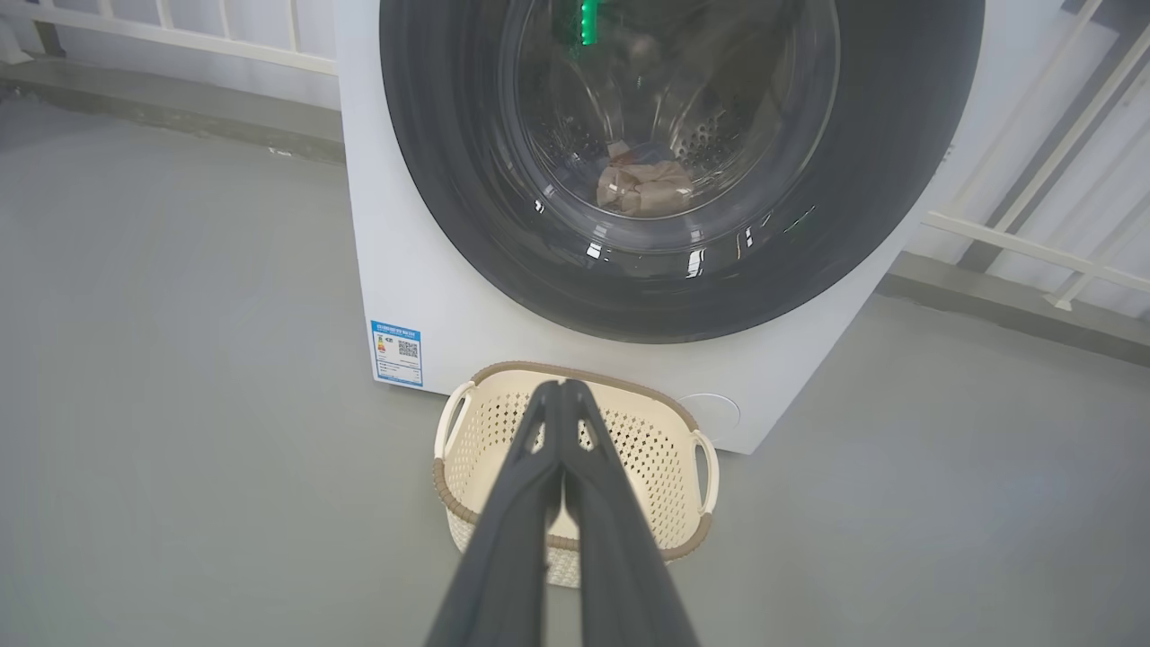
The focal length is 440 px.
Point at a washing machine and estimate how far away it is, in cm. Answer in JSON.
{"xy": [608, 208], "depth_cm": 53.9}
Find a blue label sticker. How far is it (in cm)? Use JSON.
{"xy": [397, 344], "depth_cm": 58.0}
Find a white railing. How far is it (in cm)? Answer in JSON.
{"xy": [209, 41], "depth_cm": 100.8}
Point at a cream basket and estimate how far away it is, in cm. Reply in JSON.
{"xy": [657, 437], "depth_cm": 56.0}
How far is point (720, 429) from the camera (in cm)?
61.6
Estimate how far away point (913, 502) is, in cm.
64.7
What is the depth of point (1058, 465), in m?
0.77
